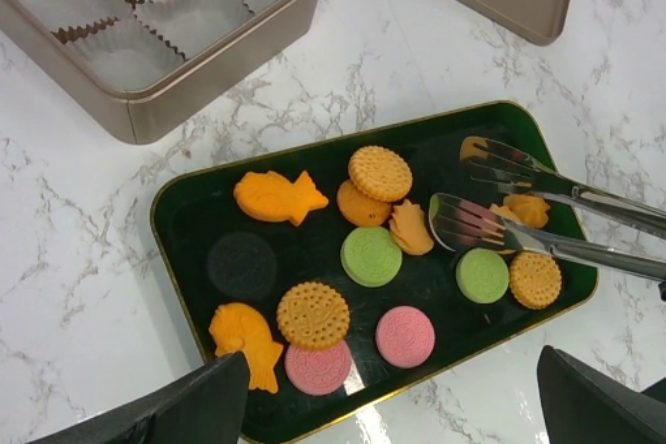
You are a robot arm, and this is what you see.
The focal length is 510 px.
[request] If the orange cookie @ (x=360, y=210) is towed to the right on screen, is it being pulled toward the round black cookie @ (x=241, y=266)?
[reply] no
[request] If some code reports x(the orange cookie @ (x=360, y=210)) > x(the round black cookie @ (x=241, y=266)) for this photo, which way across the image, right or left, does its x-axis run?
[reply] right
